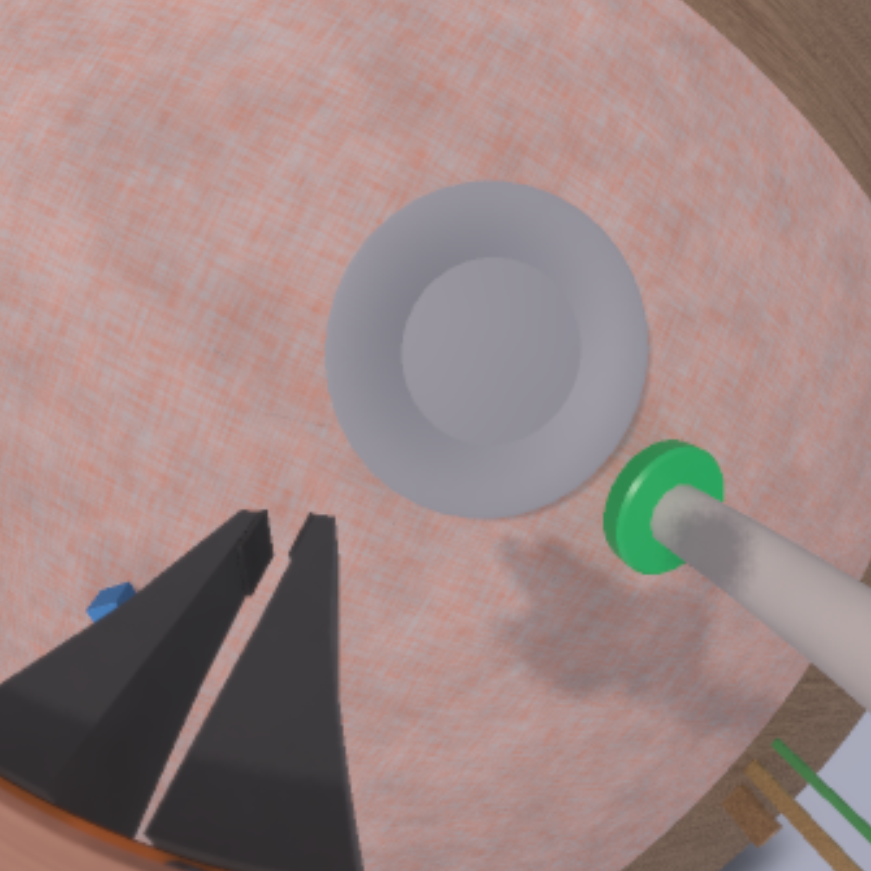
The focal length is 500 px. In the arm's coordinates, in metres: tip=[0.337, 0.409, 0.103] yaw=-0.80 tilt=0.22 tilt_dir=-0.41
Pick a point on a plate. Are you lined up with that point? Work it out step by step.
Plate: pixel (487, 349)
Where the gripper would land: (313, 416)
Gap right in the image ≈ 0.091 m
Gap up in the image ≈ 0.033 m
Image right, in the arm's axes = (cos(yaw), sin(yaw)) = (cos(-0.80), sin(-0.80)) = (0.697, -0.717)
Image up, in the arm's axes = (-sin(yaw), cos(yaw)) = (0.717, 0.697)
Move = gap right · image right + gap up · image up = 0.091 · (0.697, -0.717) + 0.033 · (0.717, 0.697) = (0.087, -0.042) m
Goal = tip + move = (0.337, 0.409) + (0.087, -0.042) = (0.424, 0.367) m
Distance to move = √(0.087² + (-0.042)²) = 0.097 m
Lined up (within 0.02 m)? 0.097 ≥ 0.02, so no
